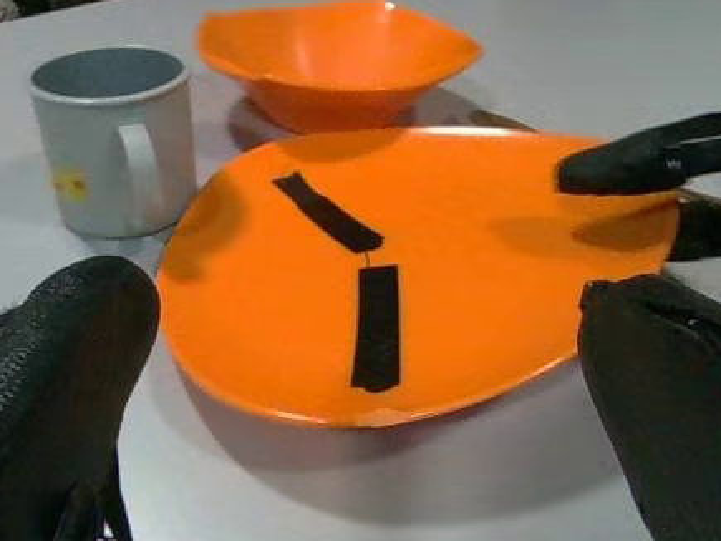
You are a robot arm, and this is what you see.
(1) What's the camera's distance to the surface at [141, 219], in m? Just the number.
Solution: 0.331
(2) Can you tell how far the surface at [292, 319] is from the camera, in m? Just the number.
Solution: 0.287
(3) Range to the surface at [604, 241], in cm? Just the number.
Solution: 29.0
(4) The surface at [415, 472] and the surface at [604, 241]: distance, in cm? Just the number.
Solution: 12.8
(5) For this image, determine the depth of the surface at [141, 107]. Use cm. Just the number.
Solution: 30.1
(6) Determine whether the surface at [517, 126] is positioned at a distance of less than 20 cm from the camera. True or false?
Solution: False
